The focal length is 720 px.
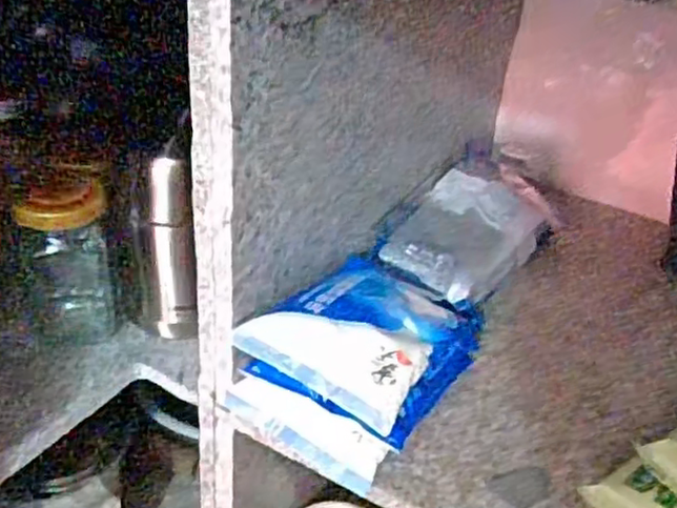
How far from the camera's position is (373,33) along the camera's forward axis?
1.684 feet

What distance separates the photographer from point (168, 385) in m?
0.552

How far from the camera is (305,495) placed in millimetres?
702

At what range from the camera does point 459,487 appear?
486 millimetres

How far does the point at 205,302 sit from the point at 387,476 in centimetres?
17.0

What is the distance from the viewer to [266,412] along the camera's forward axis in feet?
1.640

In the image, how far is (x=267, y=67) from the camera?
419 mm

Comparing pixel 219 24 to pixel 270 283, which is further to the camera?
pixel 270 283

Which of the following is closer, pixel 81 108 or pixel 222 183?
pixel 222 183

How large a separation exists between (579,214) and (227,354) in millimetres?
435

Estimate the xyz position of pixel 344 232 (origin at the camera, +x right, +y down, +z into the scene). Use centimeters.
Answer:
(0.5, -1.7, 58.8)

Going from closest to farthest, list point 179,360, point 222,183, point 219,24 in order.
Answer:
point 219,24
point 222,183
point 179,360

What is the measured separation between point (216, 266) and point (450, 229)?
0.261m

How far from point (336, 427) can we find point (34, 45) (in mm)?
371

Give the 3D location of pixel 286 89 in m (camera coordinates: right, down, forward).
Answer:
(-0.032, -0.100, 0.444)

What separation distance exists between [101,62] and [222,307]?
0.816 feet

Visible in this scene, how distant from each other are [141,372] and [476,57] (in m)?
0.423

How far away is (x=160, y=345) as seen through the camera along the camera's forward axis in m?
0.566

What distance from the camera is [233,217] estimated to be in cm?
44.1

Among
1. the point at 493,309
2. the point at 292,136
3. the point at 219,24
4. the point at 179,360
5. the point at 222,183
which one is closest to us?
the point at 219,24

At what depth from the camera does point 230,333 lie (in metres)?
0.487

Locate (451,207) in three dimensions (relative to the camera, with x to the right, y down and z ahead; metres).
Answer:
(0.105, -0.043, 0.672)
